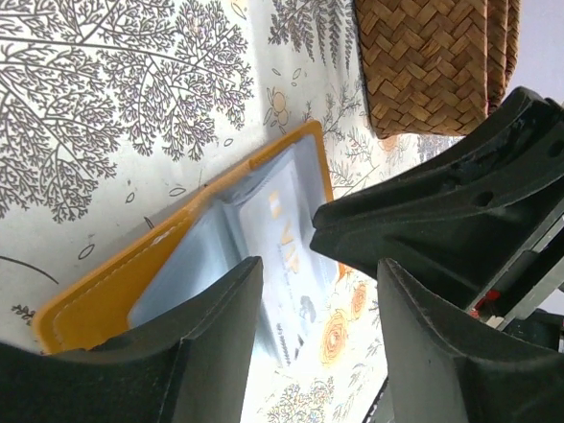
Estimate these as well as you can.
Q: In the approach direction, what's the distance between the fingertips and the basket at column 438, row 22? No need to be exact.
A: 0.16 m
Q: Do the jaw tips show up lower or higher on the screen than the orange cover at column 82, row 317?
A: Higher
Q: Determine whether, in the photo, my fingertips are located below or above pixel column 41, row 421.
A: Above
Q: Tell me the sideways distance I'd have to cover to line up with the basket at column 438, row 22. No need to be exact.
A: Right by 0.07 m
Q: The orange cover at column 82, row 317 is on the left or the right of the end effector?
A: Left
